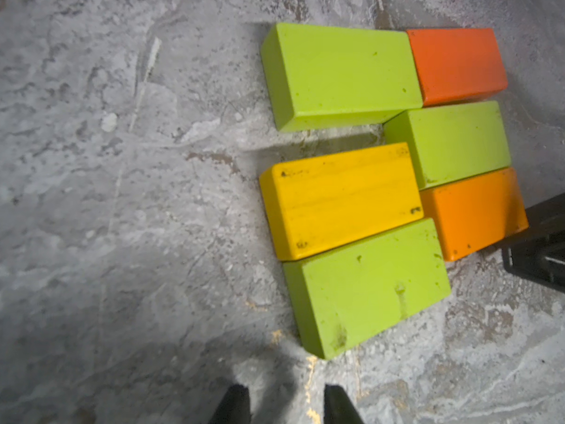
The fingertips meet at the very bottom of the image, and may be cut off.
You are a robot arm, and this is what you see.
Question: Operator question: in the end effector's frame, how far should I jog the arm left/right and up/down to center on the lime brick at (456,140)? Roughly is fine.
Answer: To center the lime brick at (456,140) on the tool axis, the gripper moves 68 mm right and 60 mm up.

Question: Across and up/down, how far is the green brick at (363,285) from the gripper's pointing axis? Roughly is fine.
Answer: It's 25 mm right and 27 mm up in the gripper's frame.

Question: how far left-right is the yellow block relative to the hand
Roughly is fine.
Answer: Estimate: 17 mm right.

